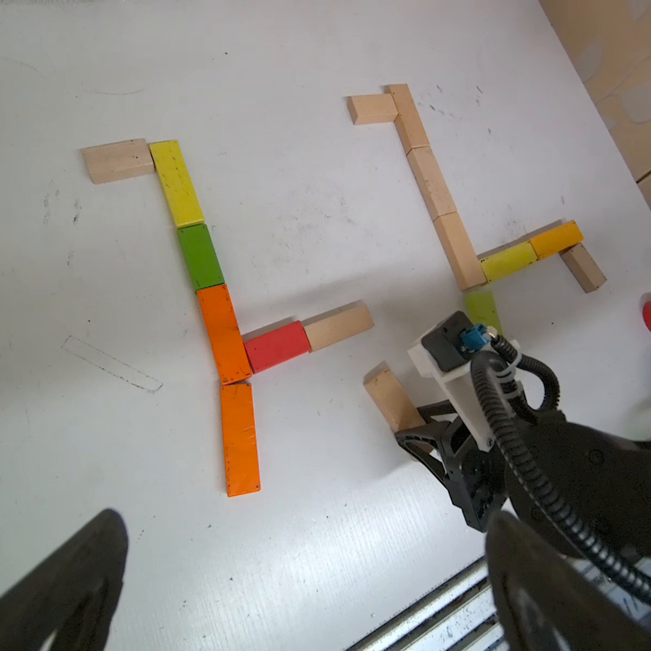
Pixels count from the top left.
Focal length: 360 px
### Looking at the image, how far left or right of the fingertips is the building blocks at (225,333)?
From here, 76 millimeters to the left.

### Straight-line distance, gripper fingertips to the red block at (277,346)?
256 millimeters in a straight line.

### Robot, how far forward along the gripper's axis is the building blocks at (225,333) from your fingertips?
237 millimeters more.

